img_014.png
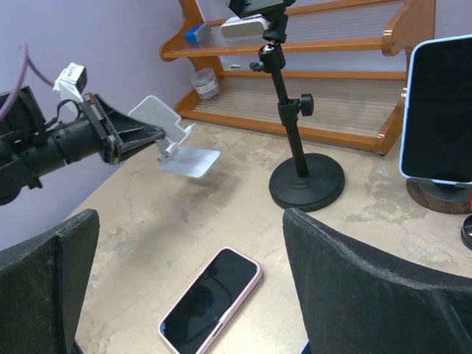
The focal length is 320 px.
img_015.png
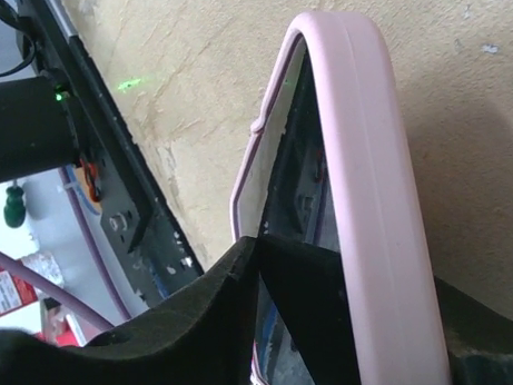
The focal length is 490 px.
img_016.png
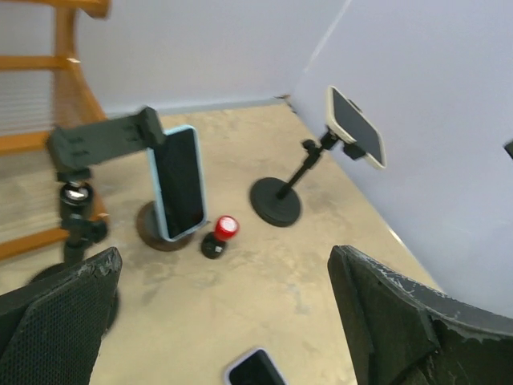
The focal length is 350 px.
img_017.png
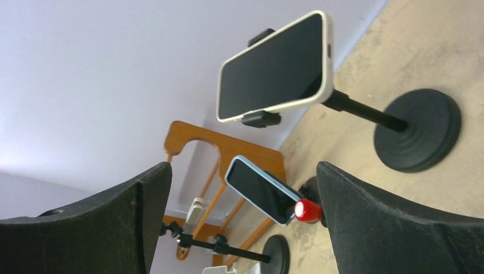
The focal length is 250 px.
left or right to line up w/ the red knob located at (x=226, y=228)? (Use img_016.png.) left
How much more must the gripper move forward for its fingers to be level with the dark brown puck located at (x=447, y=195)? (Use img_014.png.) roughly 0.142 m
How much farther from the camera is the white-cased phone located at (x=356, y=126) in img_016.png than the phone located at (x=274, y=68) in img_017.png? 0.283 m
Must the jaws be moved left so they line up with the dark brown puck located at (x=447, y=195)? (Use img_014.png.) no
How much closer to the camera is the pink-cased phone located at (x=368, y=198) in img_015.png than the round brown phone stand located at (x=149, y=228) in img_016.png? 0.448 m
